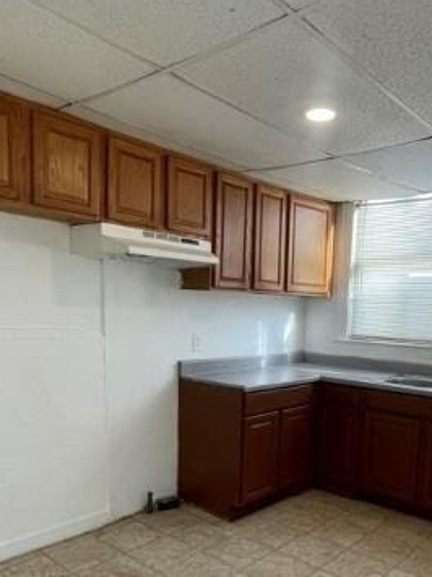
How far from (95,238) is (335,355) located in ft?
7.89

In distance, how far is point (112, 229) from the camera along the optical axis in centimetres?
277

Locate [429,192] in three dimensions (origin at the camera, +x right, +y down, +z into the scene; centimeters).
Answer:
(163, -69, 379)

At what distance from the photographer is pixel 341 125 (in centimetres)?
261

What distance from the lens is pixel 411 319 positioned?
3901mm

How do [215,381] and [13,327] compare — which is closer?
[13,327]

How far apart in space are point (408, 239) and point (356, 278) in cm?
54

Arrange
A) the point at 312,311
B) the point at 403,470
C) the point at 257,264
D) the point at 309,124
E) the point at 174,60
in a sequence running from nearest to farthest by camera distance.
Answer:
1. the point at 174,60
2. the point at 309,124
3. the point at 403,470
4. the point at 257,264
5. the point at 312,311

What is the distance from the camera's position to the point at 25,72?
2.34 metres

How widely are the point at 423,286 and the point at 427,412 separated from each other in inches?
45.7

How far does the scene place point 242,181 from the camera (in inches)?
144

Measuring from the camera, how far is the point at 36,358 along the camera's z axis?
9.54 ft

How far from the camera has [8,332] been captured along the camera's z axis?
281 cm

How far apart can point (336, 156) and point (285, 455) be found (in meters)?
1.99

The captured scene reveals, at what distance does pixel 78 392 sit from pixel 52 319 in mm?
456

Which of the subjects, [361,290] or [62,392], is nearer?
[62,392]

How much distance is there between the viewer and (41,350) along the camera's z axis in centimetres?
293

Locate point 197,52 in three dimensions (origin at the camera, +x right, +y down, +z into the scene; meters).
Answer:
(-0.04, -0.82, 2.05)

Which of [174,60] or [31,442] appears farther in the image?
[31,442]

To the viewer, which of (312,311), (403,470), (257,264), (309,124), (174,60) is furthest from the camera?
(312,311)

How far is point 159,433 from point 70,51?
228cm

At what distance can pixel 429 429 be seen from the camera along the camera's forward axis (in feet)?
10.0

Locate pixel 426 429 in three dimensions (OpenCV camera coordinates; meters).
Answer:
(1.41, 0.95, 3.07)
